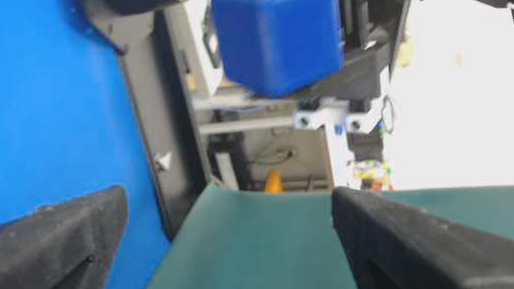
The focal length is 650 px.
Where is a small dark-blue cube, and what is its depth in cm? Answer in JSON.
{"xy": [279, 30], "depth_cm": 24.4}
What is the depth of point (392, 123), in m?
2.88
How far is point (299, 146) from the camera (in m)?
3.49
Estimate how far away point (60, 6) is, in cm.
62.8
